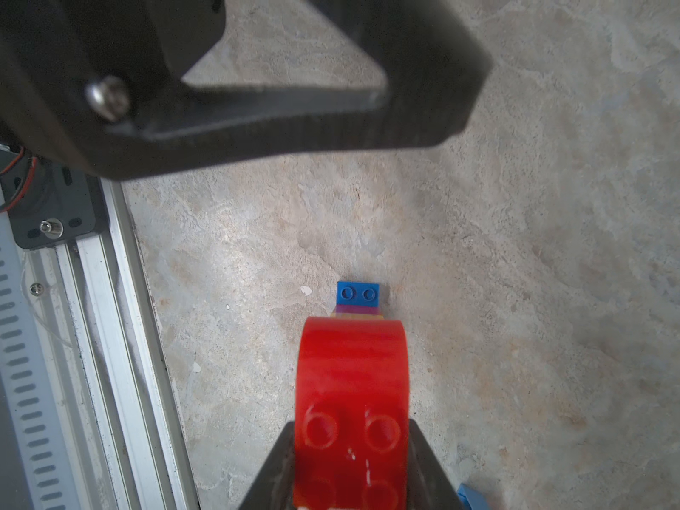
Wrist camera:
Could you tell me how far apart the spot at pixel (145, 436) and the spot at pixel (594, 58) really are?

46.9 cm

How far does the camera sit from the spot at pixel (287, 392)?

23.6 cm

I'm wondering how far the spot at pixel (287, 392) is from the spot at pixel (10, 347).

23.9 cm

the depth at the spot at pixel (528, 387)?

22.5 cm

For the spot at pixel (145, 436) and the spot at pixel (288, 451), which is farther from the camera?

The spot at pixel (145, 436)

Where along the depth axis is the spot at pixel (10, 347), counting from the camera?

24.8 cm

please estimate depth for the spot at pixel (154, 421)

24.3 cm

